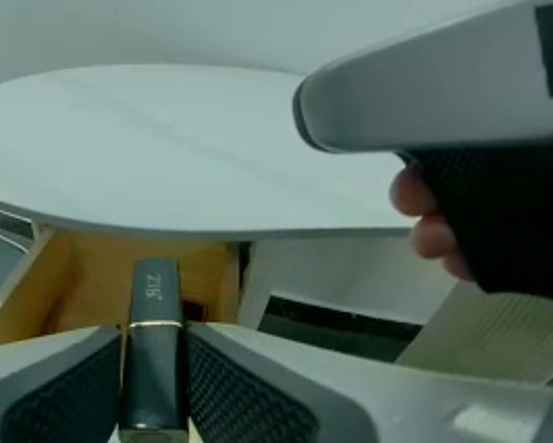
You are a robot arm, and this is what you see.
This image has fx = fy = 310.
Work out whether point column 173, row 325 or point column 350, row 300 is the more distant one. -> point column 350, row 300
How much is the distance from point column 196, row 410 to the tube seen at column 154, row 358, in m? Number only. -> 0.025
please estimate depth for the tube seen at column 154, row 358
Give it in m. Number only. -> 0.110
